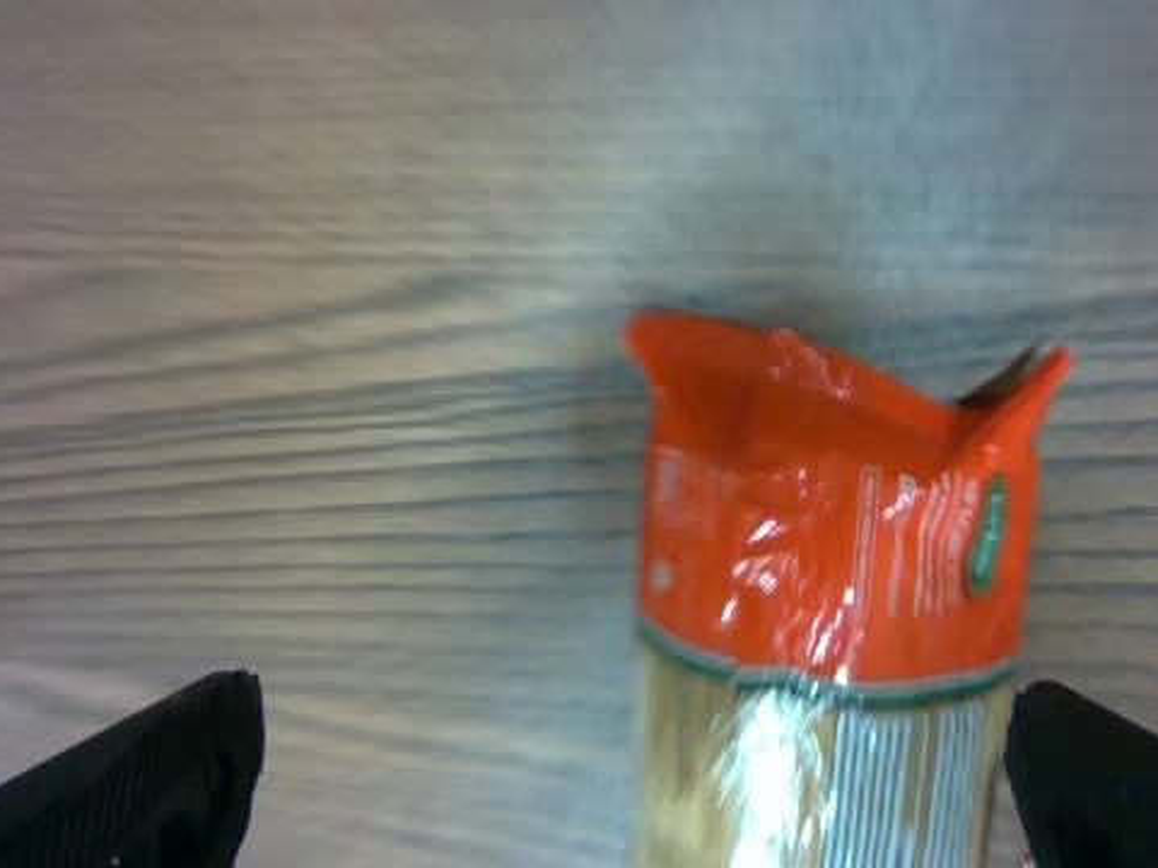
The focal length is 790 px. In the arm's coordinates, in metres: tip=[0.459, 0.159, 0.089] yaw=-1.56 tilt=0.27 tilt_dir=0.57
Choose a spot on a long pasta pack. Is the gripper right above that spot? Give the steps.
Long pasta pack: at (833, 534)
Where the gripper would land: (683, 544)
Gap right in the image ≈ 0.028 m
Gap up in the image ≈ 0.006 m
Image right, in the arm's axes = (cos(yaw), sin(yaw)) = (cos(-1.56), sin(-1.56)) = (0.011, -1.000)
Image up, in the arm's axes = (-sin(yaw), cos(yaw)) = (1.000, 0.011)
Move = gap right × image right + gap up × image up = 0.028 × (0.011, -1.000) + 0.006 × (1.000, 0.011) = (0.006, -0.028) m
Target = tip + move = (0.459, 0.159) + (0.006, -0.028) = (0.465, 0.131) m
Length of the move = √(0.006² + (-0.028)²) = 0.029 m
Lined up (within 0.02 m)? 0.029 ≥ 0.02, so no
